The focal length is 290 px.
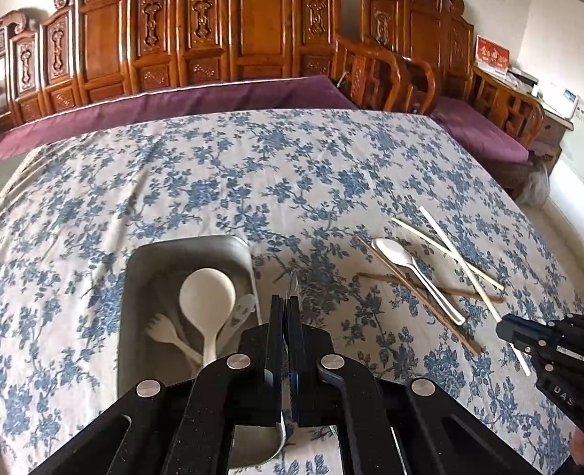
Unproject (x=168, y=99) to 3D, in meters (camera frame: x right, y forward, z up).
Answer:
(-0.458, 0.922, 0.515)

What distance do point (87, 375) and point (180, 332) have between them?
11.7 cm

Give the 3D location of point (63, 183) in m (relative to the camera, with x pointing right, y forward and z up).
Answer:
(-0.422, 0.404, 0.098)

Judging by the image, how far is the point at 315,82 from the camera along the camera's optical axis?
1.074 m

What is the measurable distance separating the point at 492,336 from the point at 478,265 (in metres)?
0.113

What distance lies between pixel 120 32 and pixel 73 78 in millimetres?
306

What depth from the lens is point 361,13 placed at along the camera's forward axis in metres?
0.997

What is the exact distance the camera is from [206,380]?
7.1cm

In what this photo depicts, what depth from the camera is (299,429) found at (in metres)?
0.210

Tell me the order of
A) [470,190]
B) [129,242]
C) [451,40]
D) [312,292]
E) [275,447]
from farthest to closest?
[451,40] → [470,190] → [129,242] → [312,292] → [275,447]

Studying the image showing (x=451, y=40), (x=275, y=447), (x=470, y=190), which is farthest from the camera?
(x=451, y=40)

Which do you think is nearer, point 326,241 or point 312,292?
point 312,292

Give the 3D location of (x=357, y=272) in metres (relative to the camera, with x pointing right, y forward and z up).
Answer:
(0.076, 0.330, -0.040)

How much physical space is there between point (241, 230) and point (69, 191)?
0.333 metres

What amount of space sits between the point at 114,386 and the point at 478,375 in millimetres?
375

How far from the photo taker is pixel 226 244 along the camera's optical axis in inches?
11.17

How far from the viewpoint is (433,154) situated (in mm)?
547

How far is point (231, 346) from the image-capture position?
24.7cm

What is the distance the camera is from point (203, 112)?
0.839m

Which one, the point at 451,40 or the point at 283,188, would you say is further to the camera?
the point at 451,40

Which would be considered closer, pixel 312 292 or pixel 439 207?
pixel 312 292

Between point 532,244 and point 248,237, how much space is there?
48.8cm

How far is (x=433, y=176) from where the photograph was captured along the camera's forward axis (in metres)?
0.487
